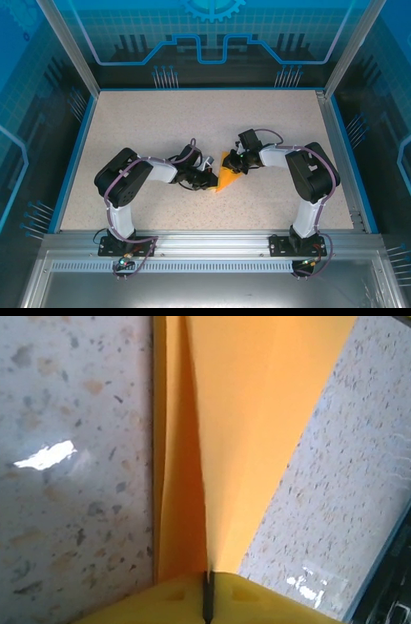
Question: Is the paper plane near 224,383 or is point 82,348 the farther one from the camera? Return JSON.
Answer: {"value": "paper plane near 224,383"}

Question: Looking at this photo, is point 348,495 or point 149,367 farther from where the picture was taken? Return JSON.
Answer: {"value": "point 348,495"}

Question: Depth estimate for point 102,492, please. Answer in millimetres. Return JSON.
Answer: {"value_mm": 68}

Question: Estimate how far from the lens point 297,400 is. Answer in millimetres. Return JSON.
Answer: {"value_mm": 118}

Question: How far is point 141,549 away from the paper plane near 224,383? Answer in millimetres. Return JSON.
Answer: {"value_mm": 38}

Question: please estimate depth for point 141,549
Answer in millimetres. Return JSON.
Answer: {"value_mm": 81}

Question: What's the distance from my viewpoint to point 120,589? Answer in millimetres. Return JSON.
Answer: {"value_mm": 80}

